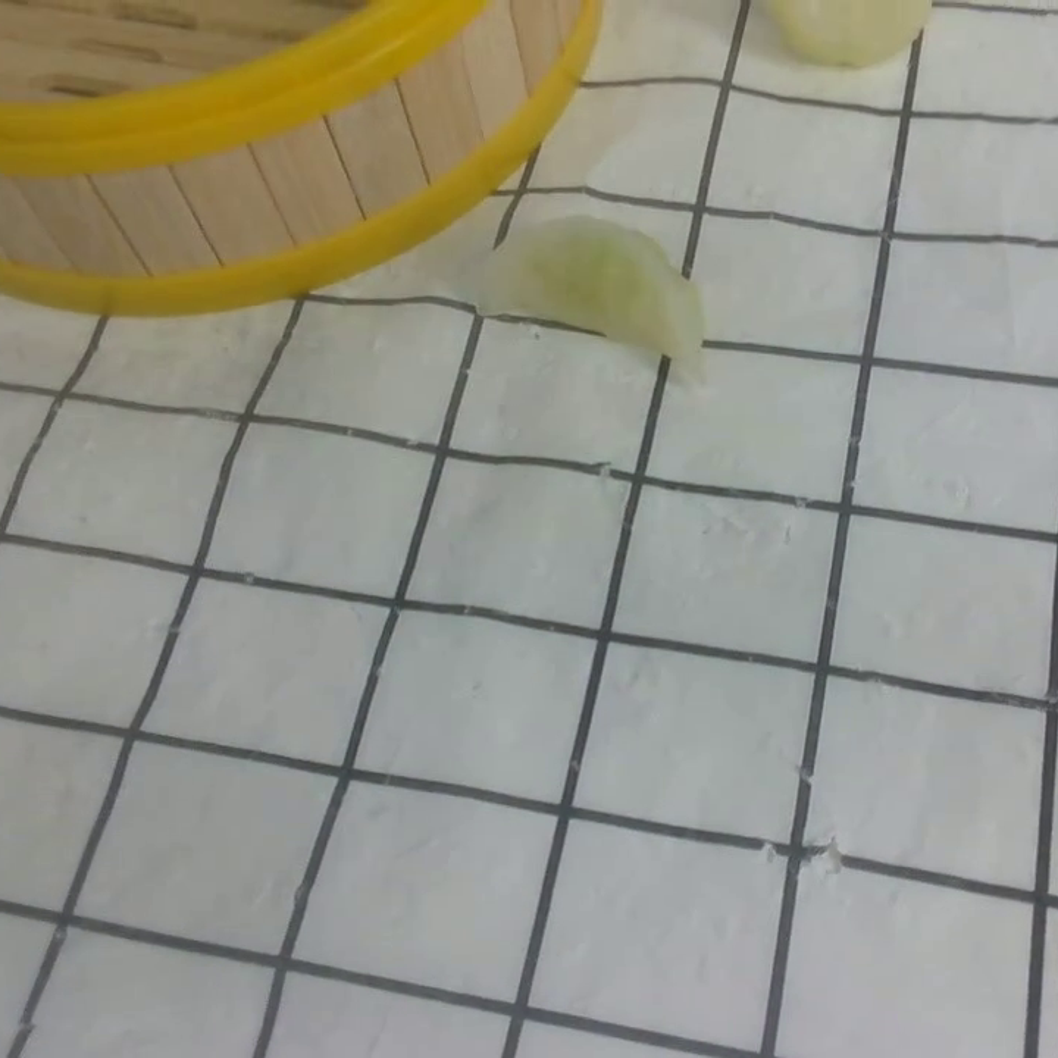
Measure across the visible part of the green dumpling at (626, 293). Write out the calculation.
Real span ~ 6.1 cm
Endpoints: (492, 249), (705, 319)
Apparent span = sqrt((705 - 492)**2 + (319 - 249)**2) = 224 px
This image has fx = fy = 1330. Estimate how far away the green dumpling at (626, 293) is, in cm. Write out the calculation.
Distance from the camera = focal length * real span / apparent span = 1330 * 6.1 / 224 = 36.2 cm
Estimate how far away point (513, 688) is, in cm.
30.0
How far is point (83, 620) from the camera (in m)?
0.317
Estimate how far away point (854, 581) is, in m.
0.306
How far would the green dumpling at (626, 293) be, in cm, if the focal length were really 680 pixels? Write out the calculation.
Distance from the camera = focal length * real span / apparent span = 680 * 6.1 / 224 = 18.5 cm
